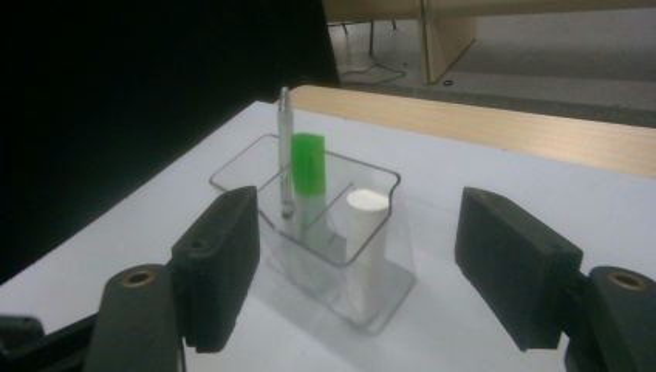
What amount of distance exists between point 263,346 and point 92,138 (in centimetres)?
92.4

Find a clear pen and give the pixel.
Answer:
(285, 155)

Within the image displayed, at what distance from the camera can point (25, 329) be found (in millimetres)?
193

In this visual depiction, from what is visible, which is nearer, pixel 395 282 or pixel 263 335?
pixel 395 282

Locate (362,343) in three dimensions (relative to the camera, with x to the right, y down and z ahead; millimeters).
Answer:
(24, 107, 229)

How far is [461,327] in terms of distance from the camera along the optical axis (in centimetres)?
21.9

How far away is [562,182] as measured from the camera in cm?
28.0

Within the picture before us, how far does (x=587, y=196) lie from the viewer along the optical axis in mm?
264

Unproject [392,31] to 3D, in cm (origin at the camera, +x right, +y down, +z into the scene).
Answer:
(47.0, -112.1, 243.8)

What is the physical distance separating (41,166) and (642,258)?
1129 mm

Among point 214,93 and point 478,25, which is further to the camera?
point 478,25

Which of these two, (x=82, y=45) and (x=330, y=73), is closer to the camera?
(x=82, y=45)

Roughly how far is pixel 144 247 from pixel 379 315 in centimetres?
27.3

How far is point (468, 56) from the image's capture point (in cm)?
189.2

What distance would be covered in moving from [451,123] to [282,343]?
318 mm

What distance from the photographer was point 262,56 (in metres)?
1.24

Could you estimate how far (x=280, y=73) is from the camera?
1313 millimetres

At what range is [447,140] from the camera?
359 mm
